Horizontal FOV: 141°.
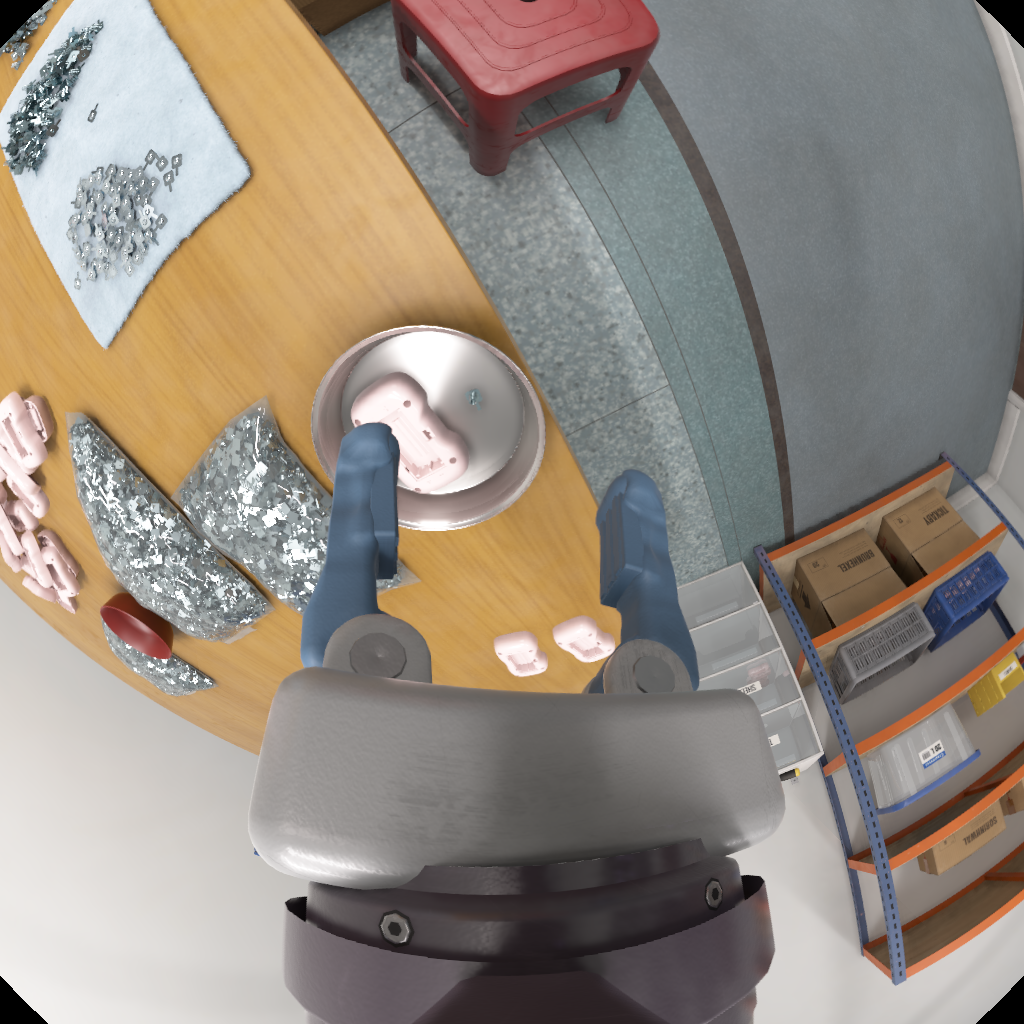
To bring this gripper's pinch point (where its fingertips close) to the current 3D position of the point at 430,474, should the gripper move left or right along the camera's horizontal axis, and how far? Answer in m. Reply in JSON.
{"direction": "left", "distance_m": 0.053}

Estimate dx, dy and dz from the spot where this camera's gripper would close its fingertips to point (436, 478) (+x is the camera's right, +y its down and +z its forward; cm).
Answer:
(-4.9, -1.2, 15.8)

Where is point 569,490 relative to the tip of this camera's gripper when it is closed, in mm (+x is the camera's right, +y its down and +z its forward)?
(49, -7, 213)

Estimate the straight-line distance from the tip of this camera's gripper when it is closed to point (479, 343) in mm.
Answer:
123

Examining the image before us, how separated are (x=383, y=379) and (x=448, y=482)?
0.084 meters

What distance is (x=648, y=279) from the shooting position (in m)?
0.868

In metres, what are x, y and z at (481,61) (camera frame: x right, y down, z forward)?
(-0.036, -0.529, 0.280)

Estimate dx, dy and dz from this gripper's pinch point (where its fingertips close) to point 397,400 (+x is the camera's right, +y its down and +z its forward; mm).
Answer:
(-67, -57, 118)

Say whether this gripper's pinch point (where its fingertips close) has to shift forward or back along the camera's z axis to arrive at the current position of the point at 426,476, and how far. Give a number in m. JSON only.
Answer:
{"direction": "forward", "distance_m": 0.158}

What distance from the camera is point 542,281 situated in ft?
2.871

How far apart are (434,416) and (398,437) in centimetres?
2.9

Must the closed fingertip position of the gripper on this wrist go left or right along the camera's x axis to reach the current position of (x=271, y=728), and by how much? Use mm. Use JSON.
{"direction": "left", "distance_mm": 25}

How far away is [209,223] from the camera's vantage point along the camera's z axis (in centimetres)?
17.2

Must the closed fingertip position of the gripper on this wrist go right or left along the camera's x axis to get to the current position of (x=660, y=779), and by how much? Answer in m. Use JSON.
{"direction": "right", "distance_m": 0.021}

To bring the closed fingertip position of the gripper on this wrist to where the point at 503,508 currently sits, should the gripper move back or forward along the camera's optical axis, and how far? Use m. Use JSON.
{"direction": "forward", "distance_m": 0.168}

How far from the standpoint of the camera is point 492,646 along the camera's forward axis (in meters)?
0.492

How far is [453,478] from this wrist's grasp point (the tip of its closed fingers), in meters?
0.165

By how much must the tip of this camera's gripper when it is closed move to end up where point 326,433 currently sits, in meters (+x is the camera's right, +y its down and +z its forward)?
(-0.121, -0.042, 0.131)

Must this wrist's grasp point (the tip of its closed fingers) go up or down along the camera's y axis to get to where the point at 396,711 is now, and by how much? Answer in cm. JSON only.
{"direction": "down", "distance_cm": 3.3}
